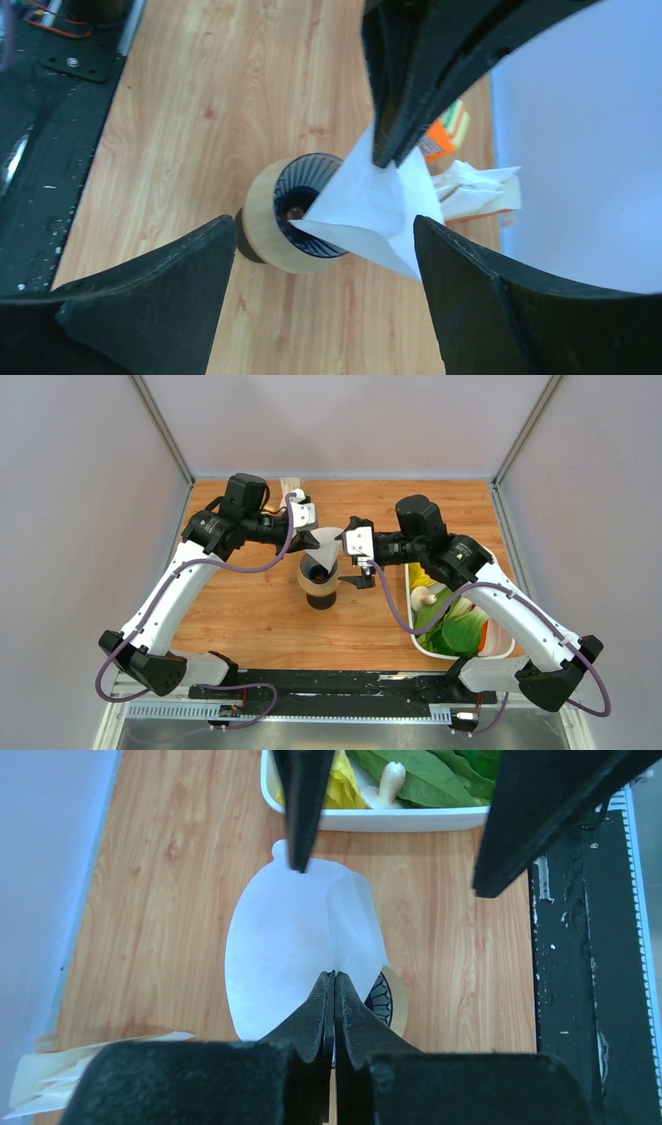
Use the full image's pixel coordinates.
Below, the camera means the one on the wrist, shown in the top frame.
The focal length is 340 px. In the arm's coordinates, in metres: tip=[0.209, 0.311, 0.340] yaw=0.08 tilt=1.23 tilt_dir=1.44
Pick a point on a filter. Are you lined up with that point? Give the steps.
Filter: at (375, 212)
Where the gripper would land if it went straight down: (199, 267)
Offset right in the image ≈ 0.045 m
Offset up in the image ≈ 0.013 m
Image right, in the arm's axes = (cos(yaw), sin(yaw)) = (cos(0.08), sin(0.08)) = (0.997, 0.080)
Image up, in the arm's axes = (-sin(yaw), cos(yaw)) = (-0.080, 0.997)
Move = offset right * image right + offset up * image up = 0.045 * (0.997, 0.080) + 0.013 * (-0.080, 0.997) = (0.044, 0.017) m
Target = tip + move = (0.209, 0.311) + (0.044, 0.017) = (0.253, 0.328) m
Length of the move = sqrt(0.044^2 + 0.017^2) = 0.047 m
Lined up (within 0.02 m)? 0.047 >= 0.02, so no
